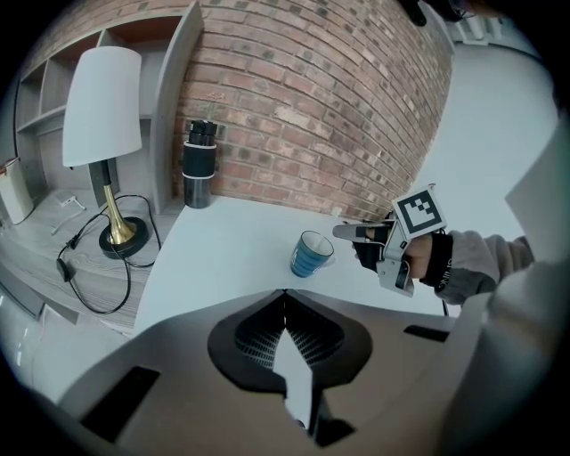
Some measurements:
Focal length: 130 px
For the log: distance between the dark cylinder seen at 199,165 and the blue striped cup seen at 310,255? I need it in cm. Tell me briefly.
approx 34.6cm
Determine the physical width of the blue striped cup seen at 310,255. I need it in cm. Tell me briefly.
Maybe 7.0cm.
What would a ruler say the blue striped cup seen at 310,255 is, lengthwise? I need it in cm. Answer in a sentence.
I'd guess 10.6cm.
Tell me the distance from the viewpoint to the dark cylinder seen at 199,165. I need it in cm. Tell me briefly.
Close to 29.6cm.
